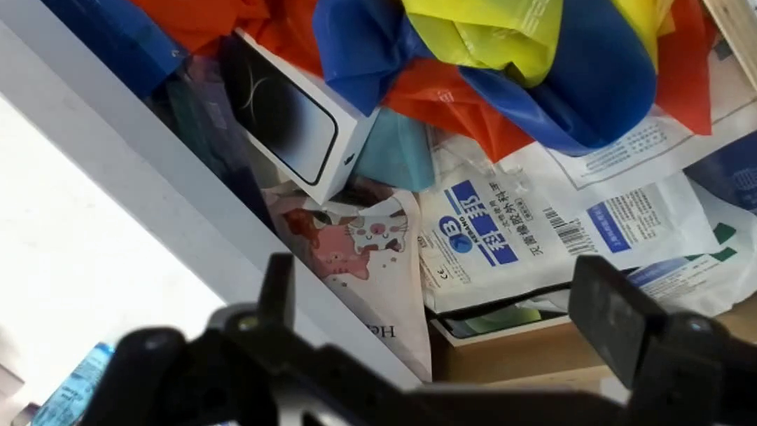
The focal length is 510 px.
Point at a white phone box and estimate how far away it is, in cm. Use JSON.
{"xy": [295, 115], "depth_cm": 39.0}
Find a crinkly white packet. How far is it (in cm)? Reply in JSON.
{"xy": [547, 235], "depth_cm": 38.7}
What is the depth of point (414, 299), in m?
0.474
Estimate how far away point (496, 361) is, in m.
0.468
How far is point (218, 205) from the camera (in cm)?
40.5
